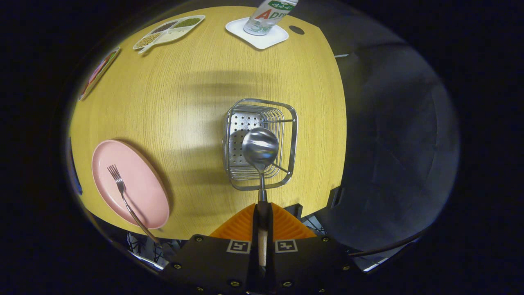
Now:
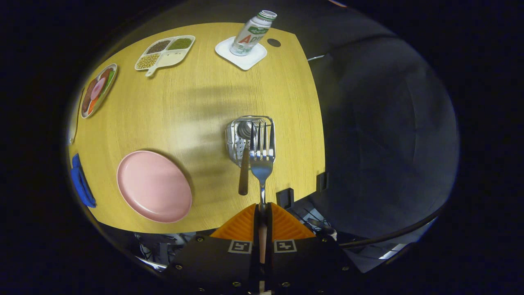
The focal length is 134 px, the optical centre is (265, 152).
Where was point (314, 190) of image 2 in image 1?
[324, 205]
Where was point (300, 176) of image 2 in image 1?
[313, 190]
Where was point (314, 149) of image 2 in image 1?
[334, 158]
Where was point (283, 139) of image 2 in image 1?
[300, 143]
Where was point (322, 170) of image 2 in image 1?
[338, 184]
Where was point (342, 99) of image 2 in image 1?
[365, 104]
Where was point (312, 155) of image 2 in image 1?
[330, 166]
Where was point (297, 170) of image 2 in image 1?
[310, 183]
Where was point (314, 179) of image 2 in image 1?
[327, 194]
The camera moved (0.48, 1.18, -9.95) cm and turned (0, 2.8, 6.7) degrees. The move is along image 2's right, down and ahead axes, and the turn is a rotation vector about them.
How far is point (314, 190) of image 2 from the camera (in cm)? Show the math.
In image 1: (324, 205)
Lens distortion: too large to triangulate
Depth ≈ 49.9 cm
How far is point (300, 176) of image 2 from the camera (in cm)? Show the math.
In image 1: (313, 190)
Lens distortion: too large to triangulate
Depth ≈ 44.4 cm
